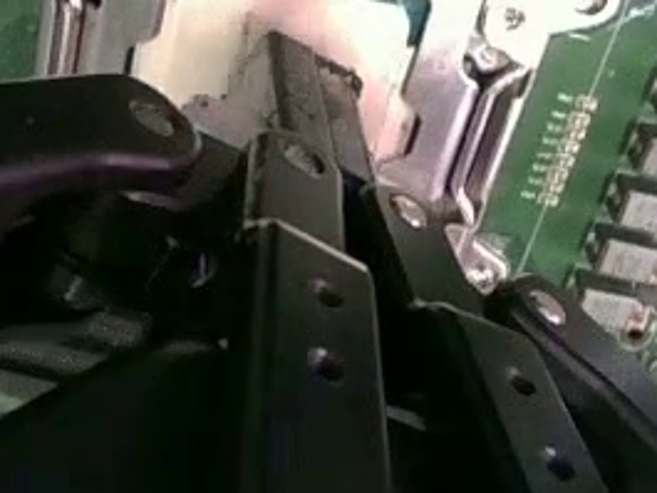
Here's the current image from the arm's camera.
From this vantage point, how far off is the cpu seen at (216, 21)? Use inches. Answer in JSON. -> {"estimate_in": 6.3}
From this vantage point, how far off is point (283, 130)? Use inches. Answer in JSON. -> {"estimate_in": 5.1}
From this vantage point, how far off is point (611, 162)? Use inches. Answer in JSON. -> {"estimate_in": 7.2}
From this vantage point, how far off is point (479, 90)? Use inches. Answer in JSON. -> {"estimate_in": 6.7}
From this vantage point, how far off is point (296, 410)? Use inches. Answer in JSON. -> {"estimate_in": 3.1}
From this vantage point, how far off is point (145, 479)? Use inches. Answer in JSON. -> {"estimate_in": 3.0}
